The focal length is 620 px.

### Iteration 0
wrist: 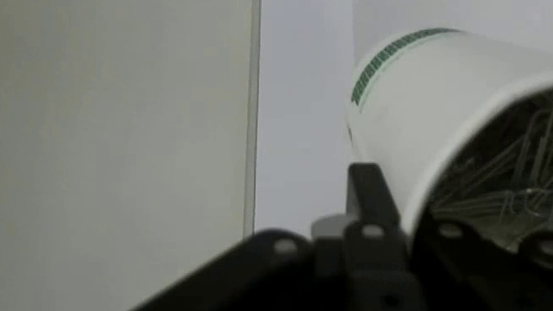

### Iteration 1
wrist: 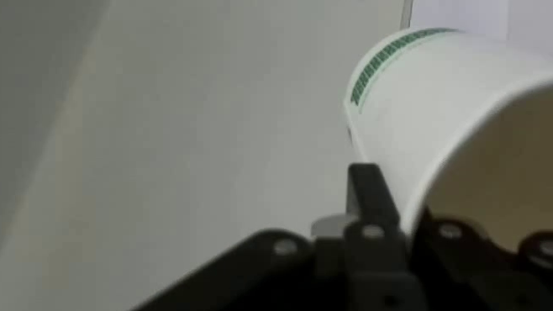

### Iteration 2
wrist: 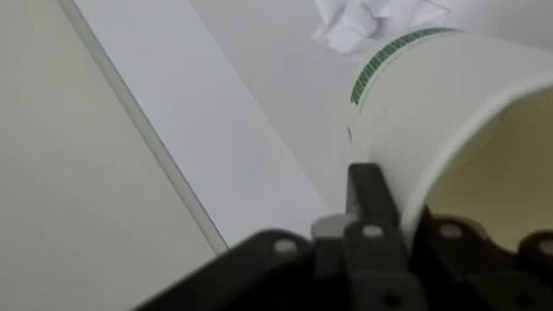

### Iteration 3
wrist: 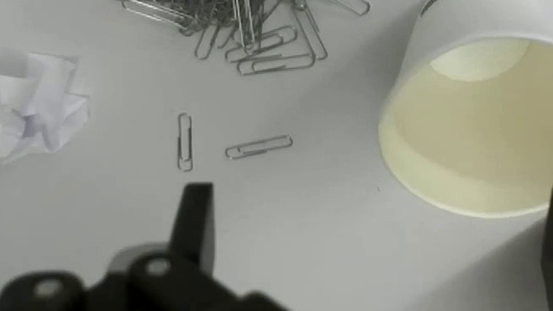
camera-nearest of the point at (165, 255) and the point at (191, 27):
the point at (165, 255)
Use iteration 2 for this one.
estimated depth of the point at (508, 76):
5 in
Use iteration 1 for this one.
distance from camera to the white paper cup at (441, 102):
6 in
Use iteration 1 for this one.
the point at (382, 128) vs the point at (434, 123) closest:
the point at (434, 123)
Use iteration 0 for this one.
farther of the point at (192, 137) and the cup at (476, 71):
the point at (192, 137)
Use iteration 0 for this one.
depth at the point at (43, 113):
21 in
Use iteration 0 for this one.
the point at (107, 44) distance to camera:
23 in
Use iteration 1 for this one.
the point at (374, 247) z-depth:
5 in
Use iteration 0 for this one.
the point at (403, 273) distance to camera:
4 in
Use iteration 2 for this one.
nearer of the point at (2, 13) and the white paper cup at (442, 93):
the white paper cup at (442, 93)
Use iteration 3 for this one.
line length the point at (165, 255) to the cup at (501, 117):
9 in
